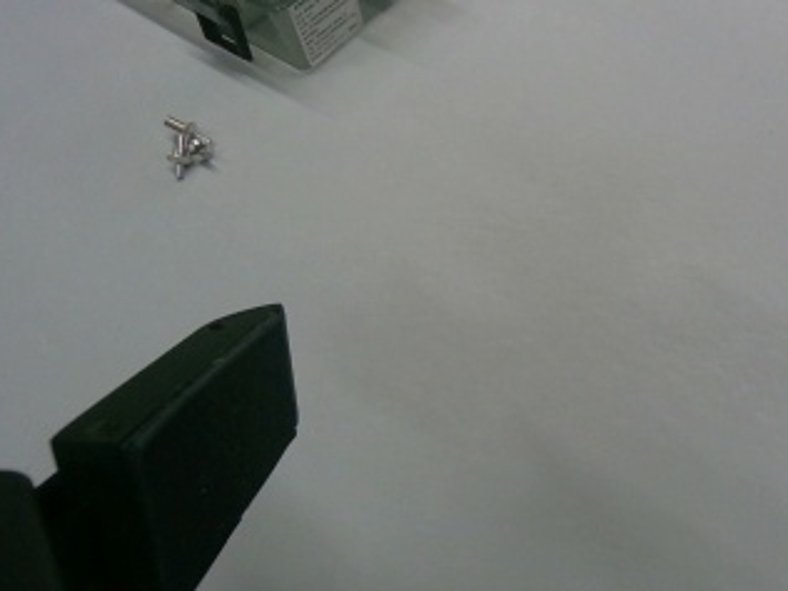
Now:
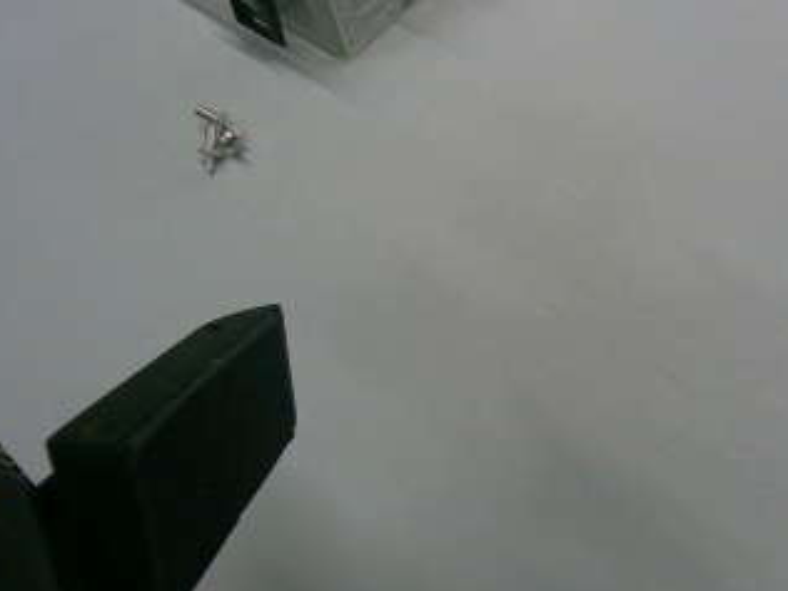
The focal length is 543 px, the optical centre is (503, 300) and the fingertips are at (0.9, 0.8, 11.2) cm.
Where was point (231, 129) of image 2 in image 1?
[199, 137]
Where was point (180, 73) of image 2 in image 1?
[151, 87]
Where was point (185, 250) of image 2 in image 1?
[156, 253]
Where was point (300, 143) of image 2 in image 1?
[266, 150]
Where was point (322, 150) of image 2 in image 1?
[287, 156]
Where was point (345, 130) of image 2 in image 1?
[309, 137]
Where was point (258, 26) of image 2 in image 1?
[225, 42]
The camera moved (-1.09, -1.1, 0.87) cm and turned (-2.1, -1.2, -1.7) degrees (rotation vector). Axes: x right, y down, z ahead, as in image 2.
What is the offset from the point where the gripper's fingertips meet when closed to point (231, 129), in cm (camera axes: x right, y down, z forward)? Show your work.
In image 1: (199, 137)
Lens distortion: small
Without the rotation = (199, 137) rotated by (2.1, 1.2, 1.7) degrees = (215, 108)
Parallax in y = 108 - 129 = -21 px
Pixels from centre = 108 - 300 = -192 px
Depth = (focal length * move down - pixels from centre * move ahead) / parallax = (543 * (-1.1) - (-192) * 0.87) / (-21) = (-597.3 - (-167.04)) / (-21) = -430.26 / (-21) = 20.5 cm
Right of the camera = (x - centre x) * depth / focal length = (231 - 503) * 20.5 / 543 = -10.3 cm
Down from the camera = (y - centre y) * depth / focal length = (129 - 300) * 20.5 / 543 = -6.5 cm
Offset = (right, down, depth) - fingertips = (-10.3, -6.5, 20.5) - (0.9, 0.8, 11.2) = (-11.2, -7.3, 9.3) cm
Between the fingers? no
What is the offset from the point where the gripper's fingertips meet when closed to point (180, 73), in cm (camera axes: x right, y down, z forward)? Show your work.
In image 1: (151, 87)
Lens distortion: small
Without the rotation = (151, 87) rotated by (2.1, 1.2, 1.7) degrees = (168, 56)
Parallax in y = 56 - 73 = -17 px
Pixels from centre = 56 - 300 = -244 px
Depth = (focal length * move down - pixels from centre * move ahead) / parallax = (543 * (-1.1) - (-244) * 0.87) / (-17) = (-597.3 - (-212.28)) / (-17) = -385.02 / (-17) = 22.6 cm
Right of the camera: about -13.6 cm
Down from the camera: about -9.6 cm
Offset = (right, down, depth) - fingertips = (-13.6, -9.6, 22.6) - (0.9, 0.8, 11.2) = (-14.5, -10.4, 11.4) cm
Between the fingers? no
